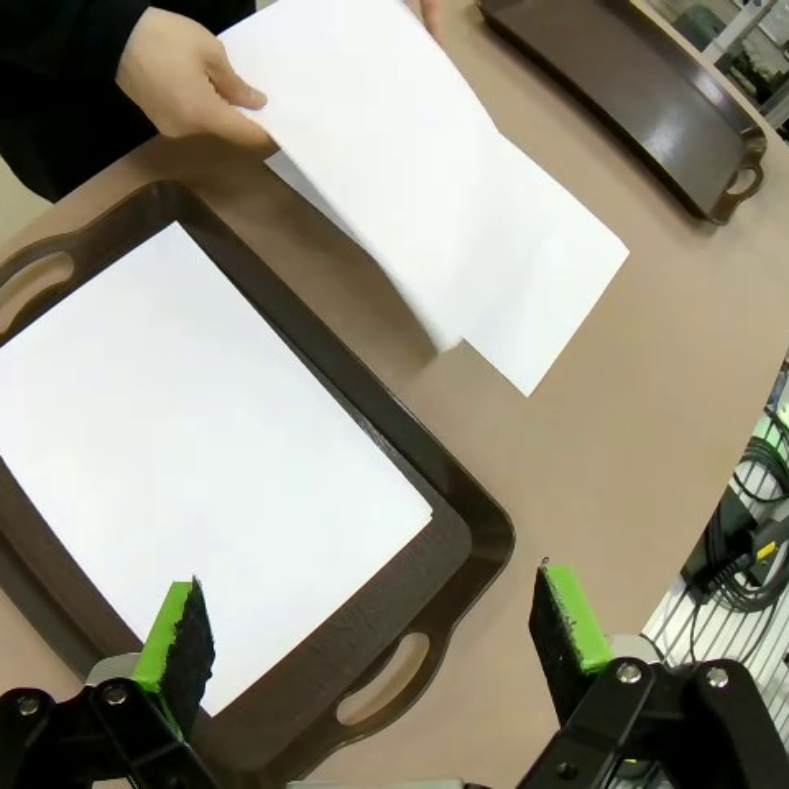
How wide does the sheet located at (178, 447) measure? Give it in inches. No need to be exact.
8 inches.
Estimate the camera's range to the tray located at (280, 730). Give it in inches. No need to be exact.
15 inches.
